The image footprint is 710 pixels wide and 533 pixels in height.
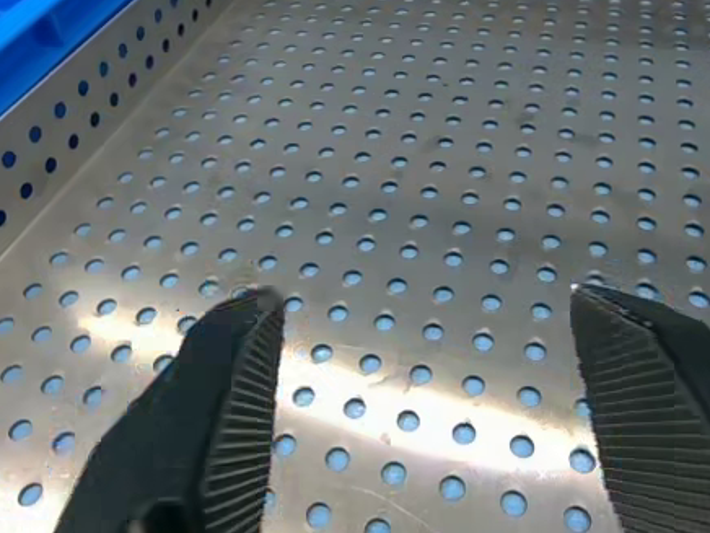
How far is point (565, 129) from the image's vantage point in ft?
0.90

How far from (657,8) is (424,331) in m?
0.25

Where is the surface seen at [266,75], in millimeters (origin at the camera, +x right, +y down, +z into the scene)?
(-44, -95, 317)

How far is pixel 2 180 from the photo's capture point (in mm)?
236

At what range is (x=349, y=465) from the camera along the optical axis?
0.18 m

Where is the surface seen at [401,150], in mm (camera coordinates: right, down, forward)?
(19, -49, 270)

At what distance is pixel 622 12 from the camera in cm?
33.9

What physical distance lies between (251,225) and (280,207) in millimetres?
13

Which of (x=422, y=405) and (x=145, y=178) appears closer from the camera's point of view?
(x=422, y=405)

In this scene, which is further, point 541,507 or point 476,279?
point 476,279

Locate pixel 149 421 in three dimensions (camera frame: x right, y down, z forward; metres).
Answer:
(-0.022, 0.016, 0.069)

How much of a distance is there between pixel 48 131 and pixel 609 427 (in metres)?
0.24

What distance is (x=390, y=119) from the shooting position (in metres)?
0.28

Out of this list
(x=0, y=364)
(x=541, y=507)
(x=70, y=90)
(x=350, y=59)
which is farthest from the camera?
(x=350, y=59)

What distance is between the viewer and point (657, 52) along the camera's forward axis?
0.31m

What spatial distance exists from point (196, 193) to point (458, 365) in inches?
5.10

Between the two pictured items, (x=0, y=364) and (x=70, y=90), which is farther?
(x=70, y=90)

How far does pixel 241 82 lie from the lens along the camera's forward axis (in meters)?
0.32

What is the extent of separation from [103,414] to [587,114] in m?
0.22

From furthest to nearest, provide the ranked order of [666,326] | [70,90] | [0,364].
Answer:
[70,90], [0,364], [666,326]

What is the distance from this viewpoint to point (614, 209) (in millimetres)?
239

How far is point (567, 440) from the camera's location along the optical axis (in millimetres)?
180

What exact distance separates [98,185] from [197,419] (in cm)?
22.7
